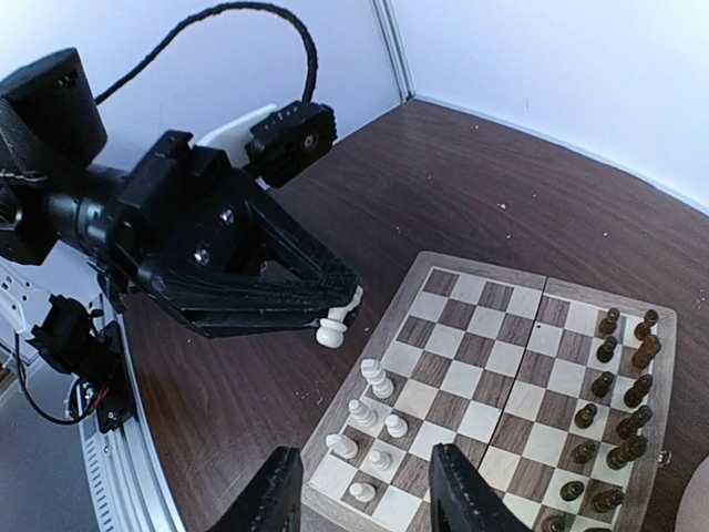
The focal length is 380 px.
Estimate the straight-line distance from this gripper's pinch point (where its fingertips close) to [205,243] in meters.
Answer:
0.105

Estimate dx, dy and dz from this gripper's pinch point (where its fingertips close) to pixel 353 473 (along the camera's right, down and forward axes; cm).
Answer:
(-0.7, 11.9, 18.4)

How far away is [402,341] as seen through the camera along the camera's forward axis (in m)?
0.349

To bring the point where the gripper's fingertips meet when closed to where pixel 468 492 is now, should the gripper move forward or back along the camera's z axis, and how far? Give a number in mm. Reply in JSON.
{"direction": "back", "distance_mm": 25}

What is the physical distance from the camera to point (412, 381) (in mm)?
319

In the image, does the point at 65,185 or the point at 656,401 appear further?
the point at 656,401

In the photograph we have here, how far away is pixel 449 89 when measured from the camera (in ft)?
2.234

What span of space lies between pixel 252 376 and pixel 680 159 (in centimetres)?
61.9

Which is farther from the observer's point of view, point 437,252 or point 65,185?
point 437,252

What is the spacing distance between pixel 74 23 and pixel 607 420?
0.790m

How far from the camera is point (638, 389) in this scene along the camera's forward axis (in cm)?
22.2

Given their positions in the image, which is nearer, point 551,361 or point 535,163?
point 551,361

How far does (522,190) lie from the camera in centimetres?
47.3

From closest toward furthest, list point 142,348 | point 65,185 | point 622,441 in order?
1. point 65,185
2. point 622,441
3. point 142,348

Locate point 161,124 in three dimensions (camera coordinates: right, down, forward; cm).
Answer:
(-32.6, -22.7, 53.0)

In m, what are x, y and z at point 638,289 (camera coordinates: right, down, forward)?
(0.297, 0.029, 0.325)

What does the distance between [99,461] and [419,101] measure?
840 mm

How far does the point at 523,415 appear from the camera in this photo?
268mm

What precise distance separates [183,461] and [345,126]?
659 mm

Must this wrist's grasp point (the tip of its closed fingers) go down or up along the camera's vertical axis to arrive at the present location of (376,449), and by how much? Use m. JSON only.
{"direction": "down", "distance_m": 0.100}

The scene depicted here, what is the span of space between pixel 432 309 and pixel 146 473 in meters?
0.376

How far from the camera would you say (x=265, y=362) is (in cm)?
40.7

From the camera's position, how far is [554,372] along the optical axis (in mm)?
282

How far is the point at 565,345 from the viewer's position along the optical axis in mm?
294

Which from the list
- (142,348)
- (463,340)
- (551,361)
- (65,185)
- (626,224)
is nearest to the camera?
(65,185)

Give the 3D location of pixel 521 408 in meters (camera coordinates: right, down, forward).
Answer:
(0.131, 0.118, 0.272)

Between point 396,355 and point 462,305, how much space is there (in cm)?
8.1
